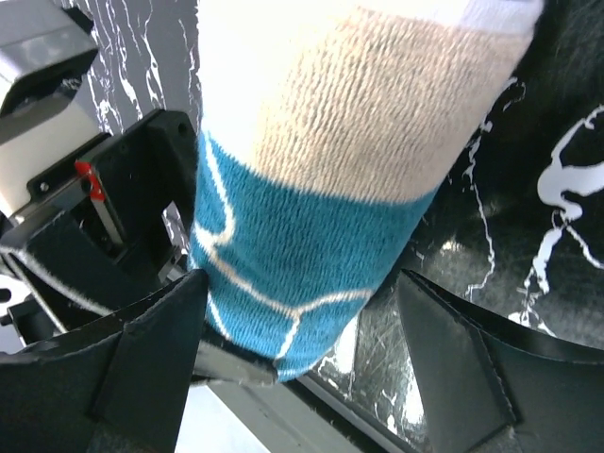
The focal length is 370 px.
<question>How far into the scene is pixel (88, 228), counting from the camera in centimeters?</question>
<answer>17.5 cm.</answer>
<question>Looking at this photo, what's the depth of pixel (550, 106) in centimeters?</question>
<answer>11.7 cm.</answer>
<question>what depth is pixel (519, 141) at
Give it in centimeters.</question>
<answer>12.7 cm.</answer>
